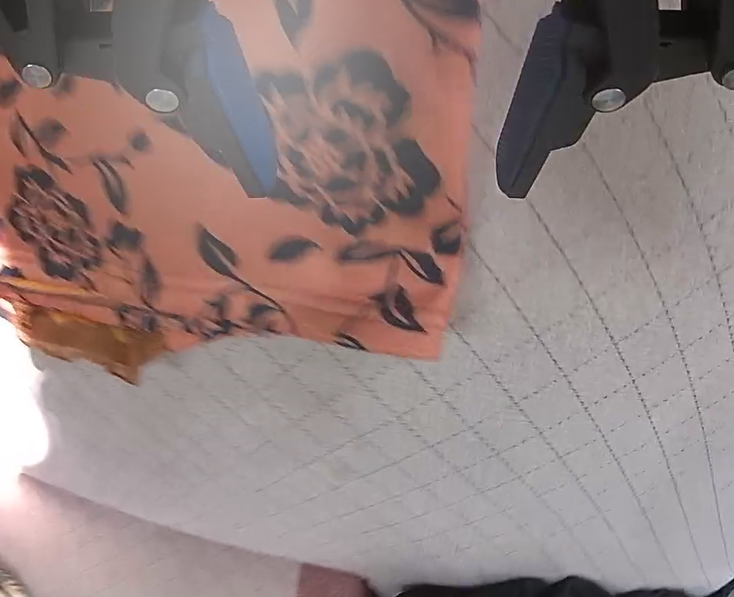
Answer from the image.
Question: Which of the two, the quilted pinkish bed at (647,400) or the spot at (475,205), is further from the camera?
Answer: The quilted pinkish bed at (647,400)

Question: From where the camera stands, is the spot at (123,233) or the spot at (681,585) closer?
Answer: The spot at (123,233)

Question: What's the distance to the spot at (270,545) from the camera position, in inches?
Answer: 17.6 in

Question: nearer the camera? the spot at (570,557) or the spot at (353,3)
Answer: The spot at (353,3)

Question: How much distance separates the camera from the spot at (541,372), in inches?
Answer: 9.6 in

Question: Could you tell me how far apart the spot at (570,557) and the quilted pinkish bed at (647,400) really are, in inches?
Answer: 8.6 in

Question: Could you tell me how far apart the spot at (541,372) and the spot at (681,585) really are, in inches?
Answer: 17.6 in

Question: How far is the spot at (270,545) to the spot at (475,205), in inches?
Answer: 17.1 in

